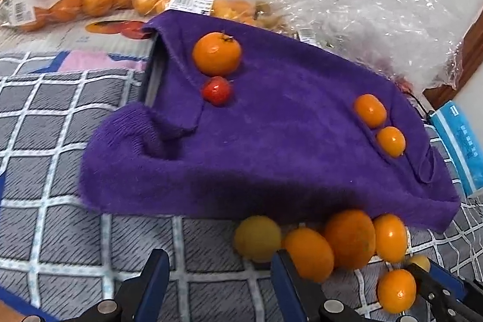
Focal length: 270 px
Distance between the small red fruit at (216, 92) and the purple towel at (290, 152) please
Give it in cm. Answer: 7.5 cm
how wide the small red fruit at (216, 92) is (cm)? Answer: 2.1 cm
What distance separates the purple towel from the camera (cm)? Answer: 20.4 cm
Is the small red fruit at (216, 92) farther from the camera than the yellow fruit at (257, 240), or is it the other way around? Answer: the small red fruit
